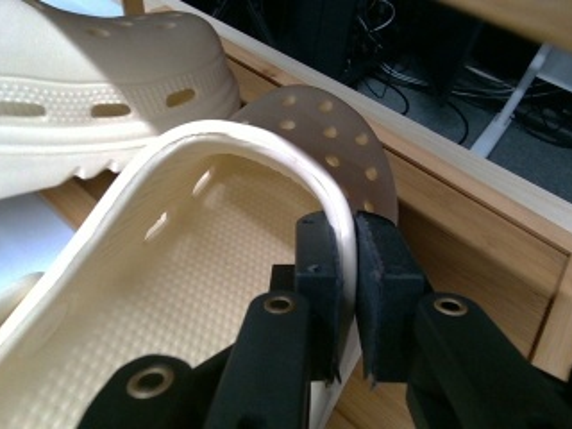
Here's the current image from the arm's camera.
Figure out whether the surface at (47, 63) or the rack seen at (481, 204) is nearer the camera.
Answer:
the surface at (47, 63)
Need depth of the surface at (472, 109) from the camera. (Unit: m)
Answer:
about 1.738 meters
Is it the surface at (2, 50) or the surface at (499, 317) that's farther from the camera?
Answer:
the surface at (499, 317)
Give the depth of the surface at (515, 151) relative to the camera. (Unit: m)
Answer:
about 1.568 meters
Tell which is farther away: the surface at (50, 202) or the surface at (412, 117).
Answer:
the surface at (412, 117)
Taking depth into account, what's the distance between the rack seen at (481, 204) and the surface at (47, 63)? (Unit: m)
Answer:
about 0.272 meters
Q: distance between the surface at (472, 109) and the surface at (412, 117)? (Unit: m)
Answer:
about 0.328 meters
